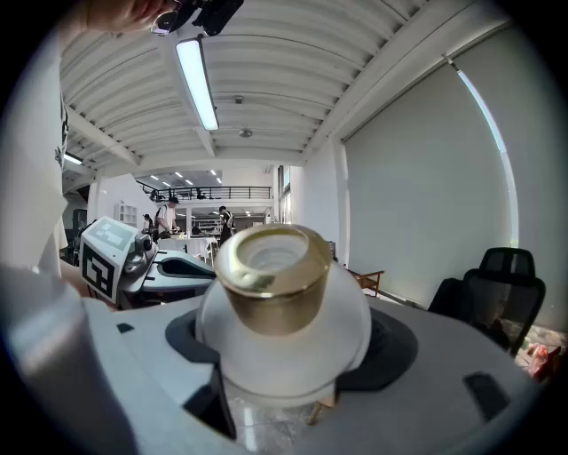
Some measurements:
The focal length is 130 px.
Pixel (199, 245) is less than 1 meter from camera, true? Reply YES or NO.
NO
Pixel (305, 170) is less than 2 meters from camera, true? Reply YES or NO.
NO
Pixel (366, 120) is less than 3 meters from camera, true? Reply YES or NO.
YES
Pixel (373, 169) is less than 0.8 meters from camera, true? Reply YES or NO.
NO
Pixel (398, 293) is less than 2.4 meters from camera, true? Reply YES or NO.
YES
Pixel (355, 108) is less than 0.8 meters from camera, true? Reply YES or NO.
NO
